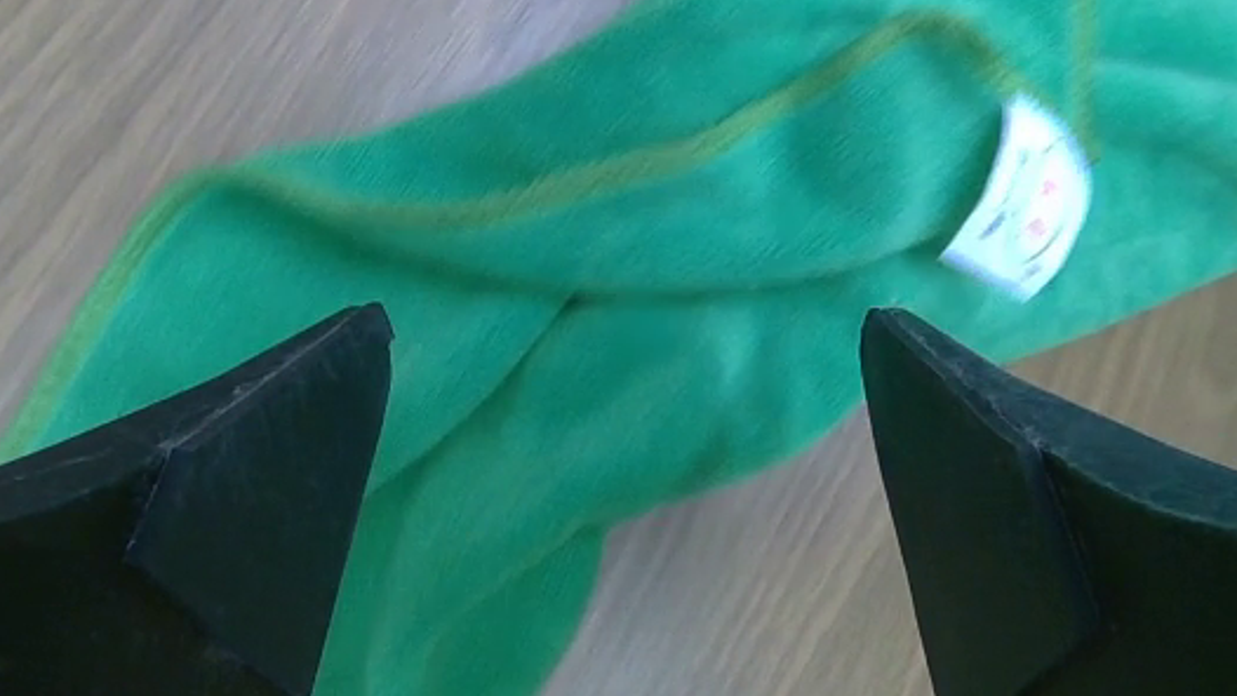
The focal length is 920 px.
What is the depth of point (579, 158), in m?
0.180
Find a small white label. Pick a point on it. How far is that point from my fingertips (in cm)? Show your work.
Where the fingertips would meet: at (624, 325), depth ≈ 14.9 cm
Small white label: at (1017, 236), depth ≈ 18.1 cm
Ahead = object depth − fingertip depth = 18.1 − 14.9 = 3.2 cm
Right of the fingertips ≈ 7.6 cm
Down from the fingertips ≈ -1.4 cm
Distance = √(ahead² + right² + down²) = √(3.2² + 7.6² + (-1.4)²) = 8.4 cm
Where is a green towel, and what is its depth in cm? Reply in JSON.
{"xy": [624, 252], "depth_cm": 17.8}
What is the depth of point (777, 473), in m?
0.208
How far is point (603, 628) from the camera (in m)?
0.193
